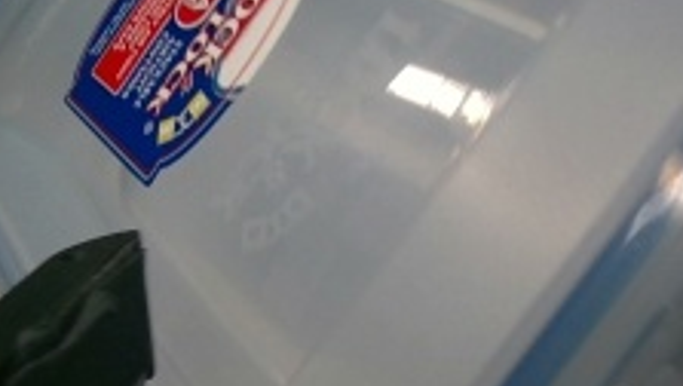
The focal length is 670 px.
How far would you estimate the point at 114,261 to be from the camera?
85mm

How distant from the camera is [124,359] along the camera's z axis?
0.08 meters

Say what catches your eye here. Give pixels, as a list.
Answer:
- container [418,166]

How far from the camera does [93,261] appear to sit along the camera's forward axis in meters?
0.08

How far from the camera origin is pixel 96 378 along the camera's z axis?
0.245 ft
